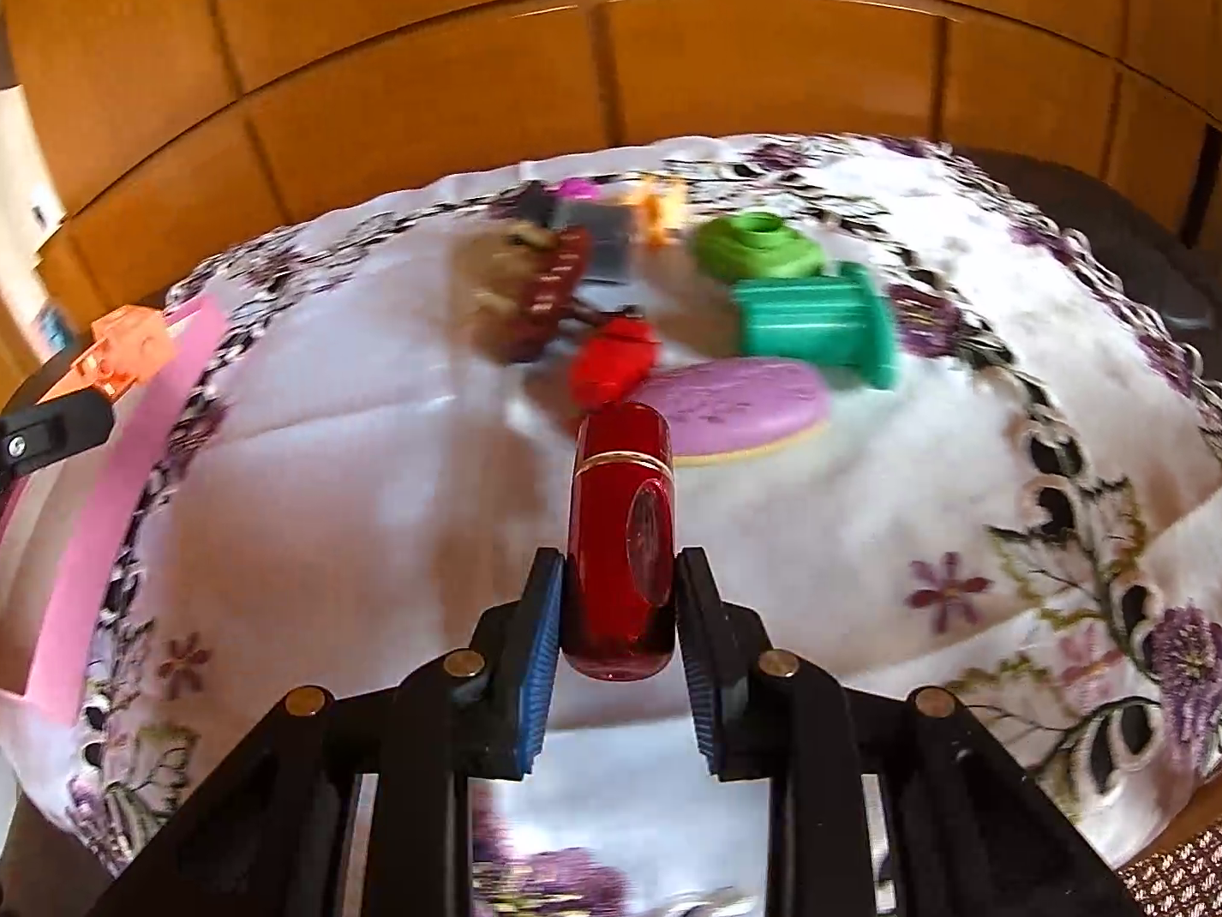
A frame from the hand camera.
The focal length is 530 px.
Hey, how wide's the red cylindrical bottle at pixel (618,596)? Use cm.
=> 2.3 centimeters
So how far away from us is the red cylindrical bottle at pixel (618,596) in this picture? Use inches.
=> 4.1 inches
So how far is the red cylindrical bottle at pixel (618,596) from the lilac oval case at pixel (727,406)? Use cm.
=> 8.1 centimeters
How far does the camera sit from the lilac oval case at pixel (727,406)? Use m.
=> 0.166 meters
